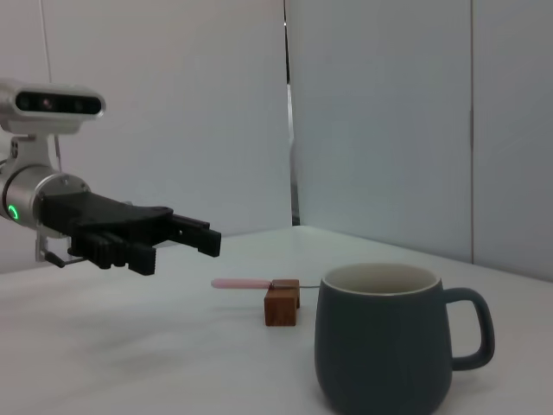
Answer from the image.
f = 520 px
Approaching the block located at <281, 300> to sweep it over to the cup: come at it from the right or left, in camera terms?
Left.
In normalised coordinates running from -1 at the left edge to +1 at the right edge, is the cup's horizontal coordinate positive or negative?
Positive.
